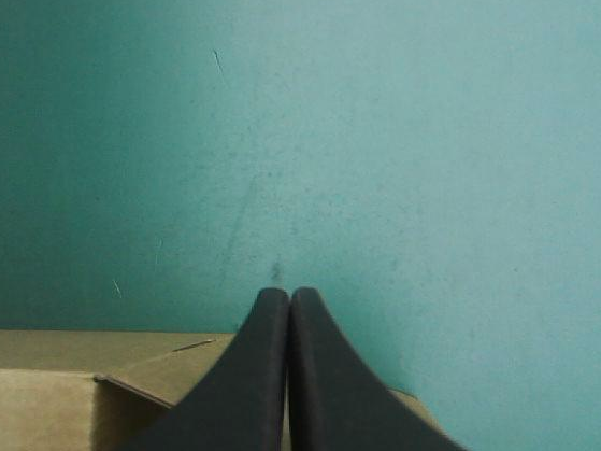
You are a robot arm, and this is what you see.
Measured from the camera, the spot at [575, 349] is 29 centimetres away.
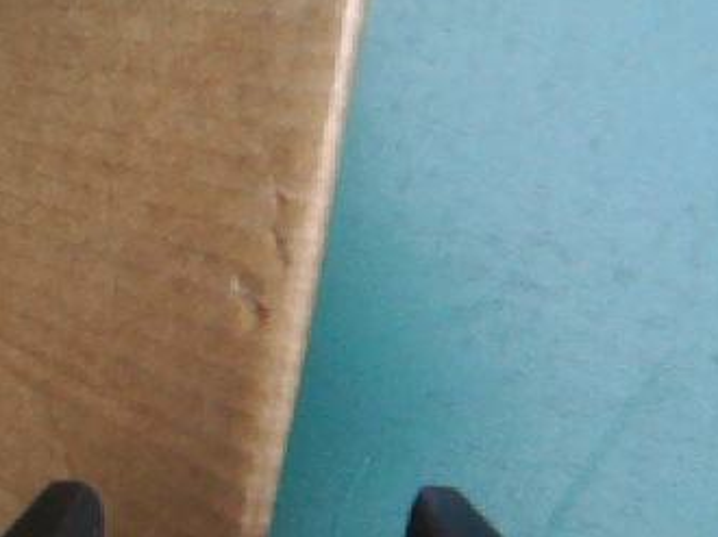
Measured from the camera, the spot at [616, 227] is 23 centimetres away.
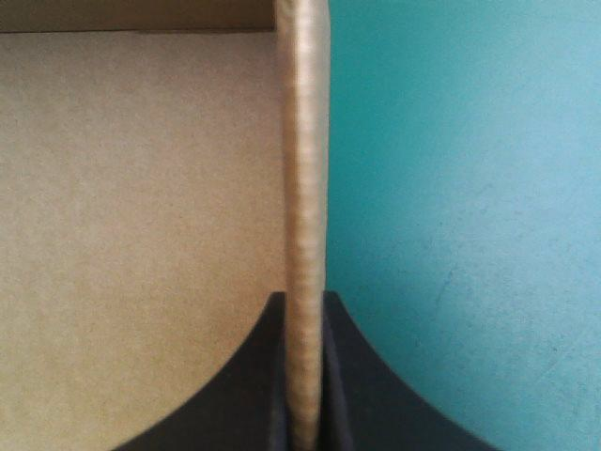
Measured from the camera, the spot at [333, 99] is 43 centimetres away.
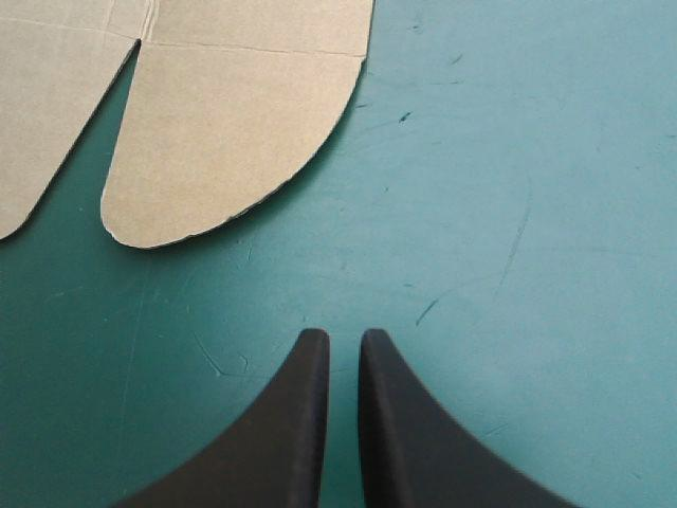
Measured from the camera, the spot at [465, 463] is 7 centimetres away.
